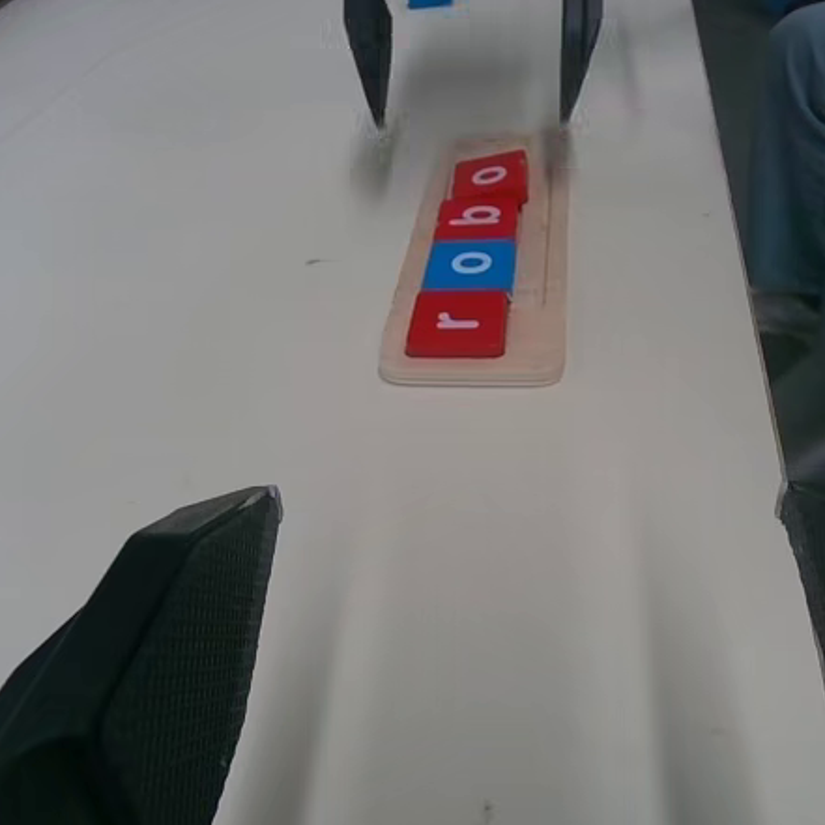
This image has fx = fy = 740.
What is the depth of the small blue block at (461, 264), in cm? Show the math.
Physical span: about 3.0 cm
Edge pixels: (429, 264), (515, 266)
Span in the image = sqrt((515 - 429)^2 + (266 - 264)^2) = 86 px
Distance = focal length * physical span / span in the image = 740 * 3.0 / 86 = 25.8 cm
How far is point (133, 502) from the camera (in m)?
0.199
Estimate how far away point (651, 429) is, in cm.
20.1
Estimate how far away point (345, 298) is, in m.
0.253
